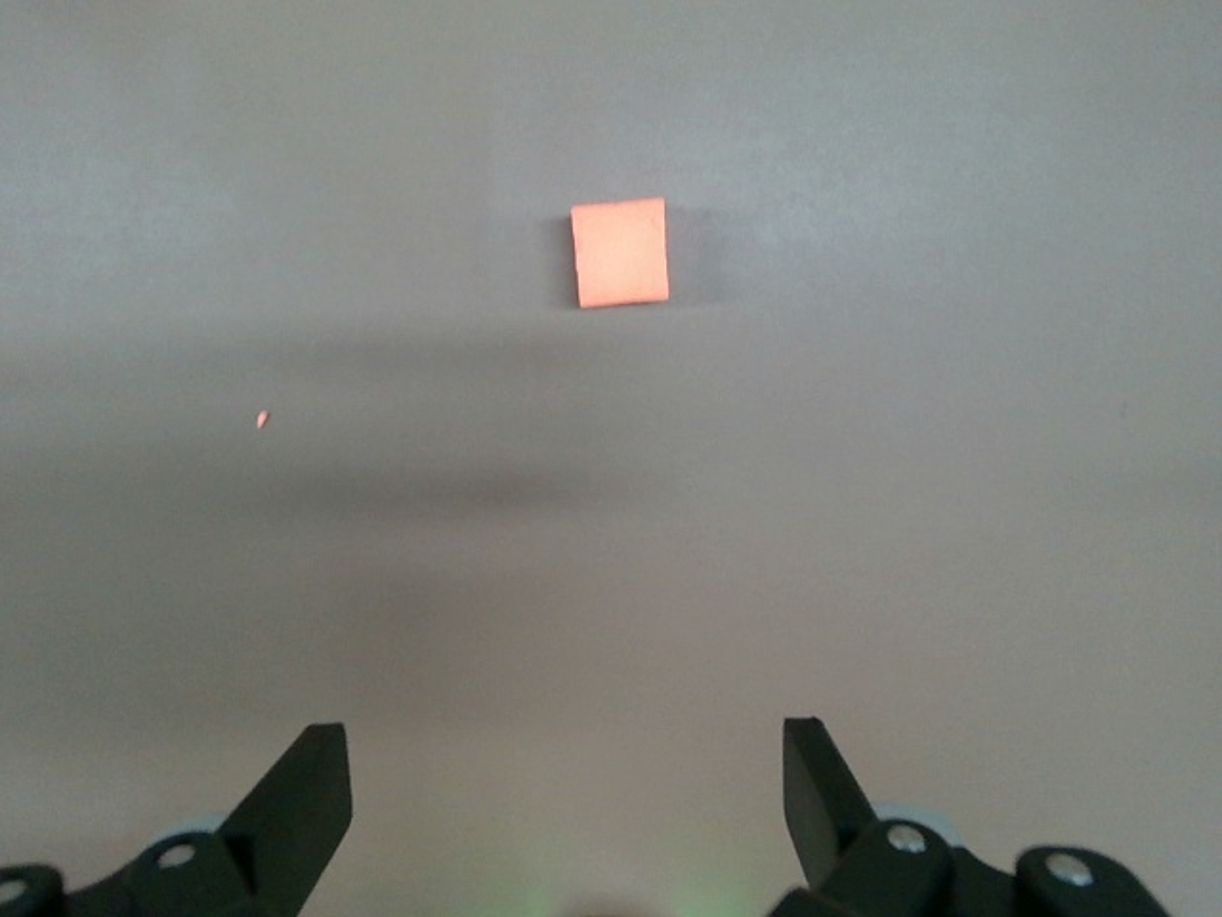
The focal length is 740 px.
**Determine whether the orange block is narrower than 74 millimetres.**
Yes.

